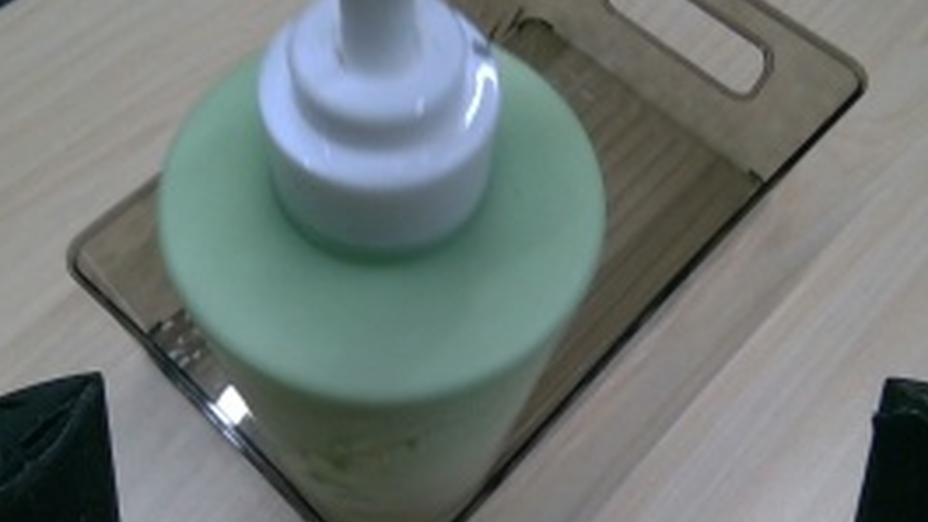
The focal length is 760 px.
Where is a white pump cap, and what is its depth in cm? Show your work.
Location: (376, 92)
Endpoints: (260, 96), (499, 96)
Size in pixels = 499 - 260 = 239 px
Real size ~ 3.4 cm
Distance = focal length * real size / size in pixels = 760 * 3.4 / 239 = 10.8 cm
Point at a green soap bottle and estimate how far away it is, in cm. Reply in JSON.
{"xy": [383, 211], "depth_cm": 11.1}
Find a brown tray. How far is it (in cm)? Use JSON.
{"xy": [600, 8], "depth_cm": 35.8}
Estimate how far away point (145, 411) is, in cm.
31.1
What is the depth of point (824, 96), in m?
0.301
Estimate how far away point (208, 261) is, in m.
0.126
